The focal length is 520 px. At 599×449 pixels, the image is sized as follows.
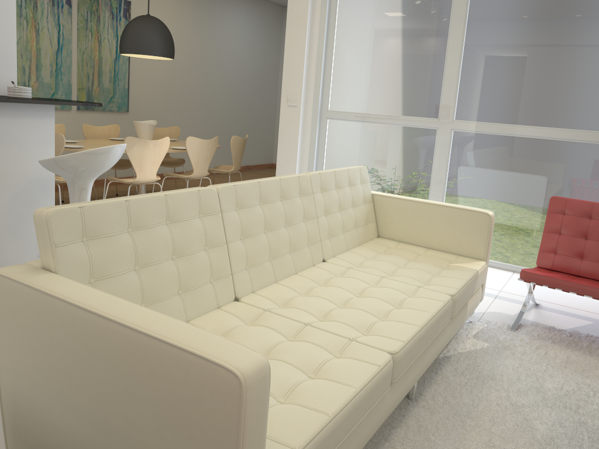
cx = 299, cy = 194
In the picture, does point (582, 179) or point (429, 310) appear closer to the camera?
point (429, 310)

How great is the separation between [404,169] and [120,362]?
406 centimetres

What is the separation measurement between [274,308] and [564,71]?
3377mm

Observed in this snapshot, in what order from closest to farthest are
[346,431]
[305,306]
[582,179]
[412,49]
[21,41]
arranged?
[346,431] → [305,306] → [582,179] → [412,49] → [21,41]

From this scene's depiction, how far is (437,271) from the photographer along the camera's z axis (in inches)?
115

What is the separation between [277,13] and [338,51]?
208 inches

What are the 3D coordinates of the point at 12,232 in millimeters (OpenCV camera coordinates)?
(-1626, 221, 2935)

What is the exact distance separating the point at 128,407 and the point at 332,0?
4.70m

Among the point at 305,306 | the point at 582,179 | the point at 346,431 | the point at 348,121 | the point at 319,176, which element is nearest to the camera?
the point at 346,431

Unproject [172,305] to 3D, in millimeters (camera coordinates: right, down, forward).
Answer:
(-470, 414, 1921)

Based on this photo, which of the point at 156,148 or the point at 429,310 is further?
the point at 156,148

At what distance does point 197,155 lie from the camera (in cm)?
550

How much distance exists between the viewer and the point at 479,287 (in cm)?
316

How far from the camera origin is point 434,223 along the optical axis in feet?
11.0

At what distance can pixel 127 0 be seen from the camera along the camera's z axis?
703 cm

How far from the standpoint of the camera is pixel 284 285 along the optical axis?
2461 millimetres

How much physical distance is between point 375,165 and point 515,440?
3302mm

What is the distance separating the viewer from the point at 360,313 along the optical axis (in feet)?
7.26

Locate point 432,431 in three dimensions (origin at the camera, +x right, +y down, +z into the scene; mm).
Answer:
(549, 982, 2138)

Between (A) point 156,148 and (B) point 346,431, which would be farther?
(A) point 156,148

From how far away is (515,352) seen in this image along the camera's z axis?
116 inches

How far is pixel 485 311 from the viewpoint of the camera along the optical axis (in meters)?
3.57

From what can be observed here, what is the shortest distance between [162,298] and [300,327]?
542mm
